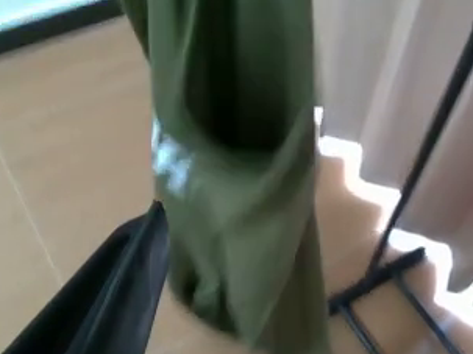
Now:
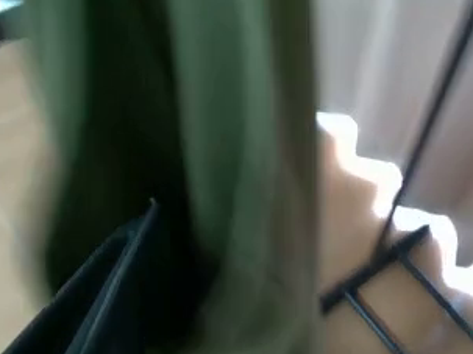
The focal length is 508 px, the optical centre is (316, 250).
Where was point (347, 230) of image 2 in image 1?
[347, 247]
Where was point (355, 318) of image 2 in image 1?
[345, 330]
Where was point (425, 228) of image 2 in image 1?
[420, 250]
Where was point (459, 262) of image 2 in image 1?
[451, 287]
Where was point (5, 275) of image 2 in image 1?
[20, 257]
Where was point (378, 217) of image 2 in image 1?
[377, 237]
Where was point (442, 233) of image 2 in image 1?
[437, 256]
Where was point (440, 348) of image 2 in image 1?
out of view
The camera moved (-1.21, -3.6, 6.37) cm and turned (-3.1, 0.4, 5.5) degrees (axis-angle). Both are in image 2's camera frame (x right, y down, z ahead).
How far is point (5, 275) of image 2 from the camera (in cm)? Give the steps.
Match in image 1: (20, 257)
Lens distortion: small
With the camera's turn undone = (20, 257) rotated by (3.1, -0.4, -5.5) degrees = (16, 258)
Parallax in y = 258 - 275 = -17 px
Pixels from centre = 258 - 250 = 8 px
Depth = (focal length × move down - pixels from centre × move ahead) / parallax = (508 × (-3.6) - 8 × 6.37) / (-17) = (-1828.8 - 50.96) / (-17) = -1879.76 / (-17) = 110.6 cm
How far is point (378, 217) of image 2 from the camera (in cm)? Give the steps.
Match in image 1: (377, 237)
Lens distortion: small
With the camera's turn undone = (377, 237) rotated by (3.1, -0.4, -5.5) degrees = (371, 204)
Parallax in y = 204 - 217 = -13 px
Pixels from centre = 204 - 250 = -46 px
Depth = (focal length × move down - pixels from centre × move ahead) / parallax = (508 × (-3.6) - (-46) × 6.37) / (-13) = (-1828.8 - (-293.02)) / (-13) = -1535.78 / (-13) = 118.1 cm
